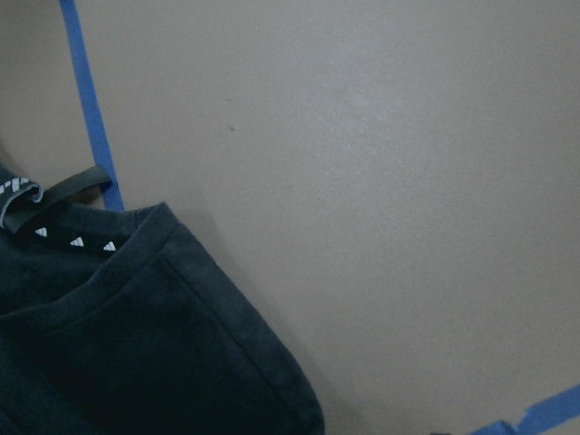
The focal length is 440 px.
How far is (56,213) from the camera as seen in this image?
226 millimetres

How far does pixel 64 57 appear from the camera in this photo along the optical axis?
0.880ft

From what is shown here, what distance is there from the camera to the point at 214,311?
0.654 feet

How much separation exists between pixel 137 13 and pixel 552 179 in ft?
0.830

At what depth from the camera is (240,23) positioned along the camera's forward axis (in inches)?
10.17

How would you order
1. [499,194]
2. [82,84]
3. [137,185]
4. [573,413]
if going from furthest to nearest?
[82,84] → [137,185] → [499,194] → [573,413]

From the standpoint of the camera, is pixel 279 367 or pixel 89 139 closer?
pixel 279 367

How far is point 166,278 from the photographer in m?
0.203

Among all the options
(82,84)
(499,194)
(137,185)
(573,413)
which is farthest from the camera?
(82,84)

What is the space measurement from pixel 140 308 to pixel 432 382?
131 millimetres

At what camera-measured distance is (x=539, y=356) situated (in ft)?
0.589

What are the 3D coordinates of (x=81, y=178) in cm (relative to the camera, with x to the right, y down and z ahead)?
(-11.0, -2.1, 23.3)

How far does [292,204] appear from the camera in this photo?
0.211 meters

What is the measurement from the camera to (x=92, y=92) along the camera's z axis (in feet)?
0.841

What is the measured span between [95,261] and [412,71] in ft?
0.628

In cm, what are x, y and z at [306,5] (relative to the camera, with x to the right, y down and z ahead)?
(1.0, -12.5, 25.7)

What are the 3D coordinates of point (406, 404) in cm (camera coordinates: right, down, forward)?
(4.8, 7.6, 18.0)

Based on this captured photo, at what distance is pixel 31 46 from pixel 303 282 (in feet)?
0.747

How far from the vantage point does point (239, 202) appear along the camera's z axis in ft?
0.711

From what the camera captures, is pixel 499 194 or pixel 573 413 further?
pixel 499 194

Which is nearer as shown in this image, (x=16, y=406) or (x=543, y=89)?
(x=16, y=406)

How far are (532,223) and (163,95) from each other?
0.202 m

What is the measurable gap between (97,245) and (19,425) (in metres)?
0.083
